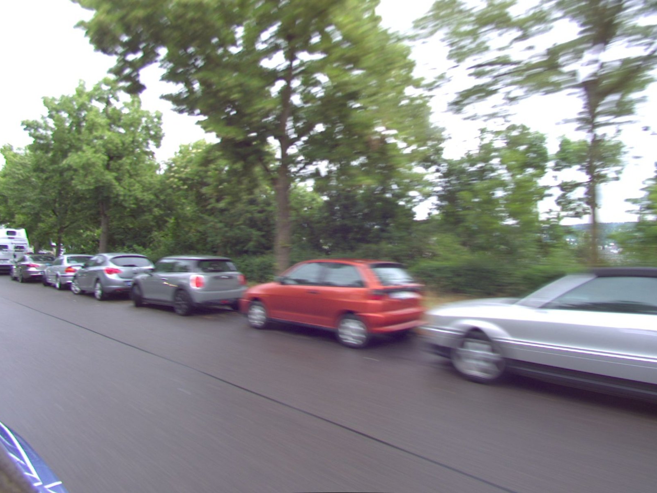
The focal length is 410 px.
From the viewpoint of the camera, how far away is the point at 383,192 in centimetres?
1612

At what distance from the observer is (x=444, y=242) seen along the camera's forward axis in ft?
43.4

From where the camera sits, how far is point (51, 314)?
9.84m

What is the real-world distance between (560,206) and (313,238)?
10161mm

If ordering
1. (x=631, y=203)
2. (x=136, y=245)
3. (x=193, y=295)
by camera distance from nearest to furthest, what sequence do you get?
(x=193, y=295) → (x=631, y=203) → (x=136, y=245)

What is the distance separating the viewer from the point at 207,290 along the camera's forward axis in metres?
9.81

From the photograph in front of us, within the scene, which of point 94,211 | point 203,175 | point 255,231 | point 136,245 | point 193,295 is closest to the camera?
point 193,295

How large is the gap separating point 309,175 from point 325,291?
470cm

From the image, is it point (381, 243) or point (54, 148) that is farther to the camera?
point (54, 148)

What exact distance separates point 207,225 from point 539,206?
14.0 metres

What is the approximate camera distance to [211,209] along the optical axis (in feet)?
74.2

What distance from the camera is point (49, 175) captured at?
19.5m

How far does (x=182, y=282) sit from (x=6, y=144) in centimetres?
4508

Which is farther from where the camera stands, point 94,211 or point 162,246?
point 162,246

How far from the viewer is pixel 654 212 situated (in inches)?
590

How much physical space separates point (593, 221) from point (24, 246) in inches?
1307

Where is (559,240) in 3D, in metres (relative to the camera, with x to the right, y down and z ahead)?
(9.08, -0.25, 15.78)

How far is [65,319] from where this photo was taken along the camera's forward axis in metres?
9.23

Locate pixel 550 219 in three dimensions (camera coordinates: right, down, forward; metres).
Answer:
(6.65, -0.79, 11.99)

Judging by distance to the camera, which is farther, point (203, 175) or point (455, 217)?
point (203, 175)

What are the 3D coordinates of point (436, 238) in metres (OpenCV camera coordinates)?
(3.89, -0.30, 14.60)

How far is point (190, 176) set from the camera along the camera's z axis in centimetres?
2018

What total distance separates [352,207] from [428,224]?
3735mm
